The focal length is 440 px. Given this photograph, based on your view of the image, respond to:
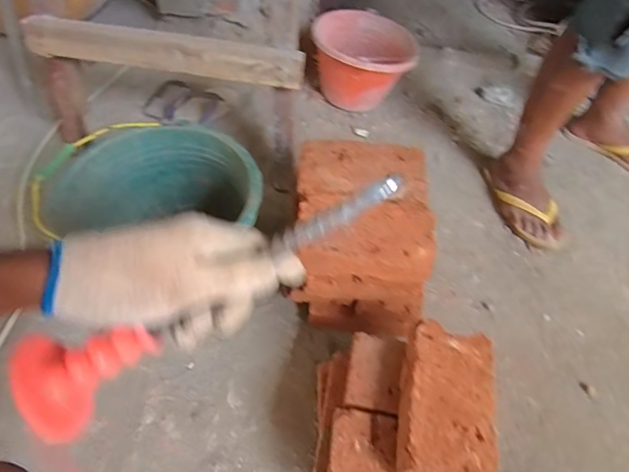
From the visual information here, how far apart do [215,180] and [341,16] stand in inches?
22.08

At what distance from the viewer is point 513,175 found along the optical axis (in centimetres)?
92.0

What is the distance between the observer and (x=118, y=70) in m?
1.063

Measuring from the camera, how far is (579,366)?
0.773 meters

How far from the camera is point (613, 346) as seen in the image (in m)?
0.796

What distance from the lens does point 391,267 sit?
0.605 metres

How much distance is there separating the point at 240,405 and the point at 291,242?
468 millimetres

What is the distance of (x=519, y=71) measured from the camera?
1167mm

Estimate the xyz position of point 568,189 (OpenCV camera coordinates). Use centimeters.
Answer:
(56.1, -10.2, 98.6)

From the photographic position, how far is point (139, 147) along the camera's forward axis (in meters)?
0.736

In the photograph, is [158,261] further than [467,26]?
No

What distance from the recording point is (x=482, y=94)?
1141 mm

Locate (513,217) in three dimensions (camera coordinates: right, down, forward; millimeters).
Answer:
(410, -38, 921)

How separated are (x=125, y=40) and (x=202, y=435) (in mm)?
632

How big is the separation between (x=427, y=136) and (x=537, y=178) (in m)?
0.278

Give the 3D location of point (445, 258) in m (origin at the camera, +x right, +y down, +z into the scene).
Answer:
(0.262, 0.045, 0.895)

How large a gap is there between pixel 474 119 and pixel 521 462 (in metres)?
0.769

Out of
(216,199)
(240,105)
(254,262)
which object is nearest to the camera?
(254,262)

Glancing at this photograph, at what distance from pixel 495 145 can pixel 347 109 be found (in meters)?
0.365

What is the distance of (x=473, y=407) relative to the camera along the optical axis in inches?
20.97

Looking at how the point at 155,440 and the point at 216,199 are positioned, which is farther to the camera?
the point at 216,199

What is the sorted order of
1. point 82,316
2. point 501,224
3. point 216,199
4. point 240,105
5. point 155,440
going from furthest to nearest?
point 240,105, point 501,224, point 216,199, point 155,440, point 82,316
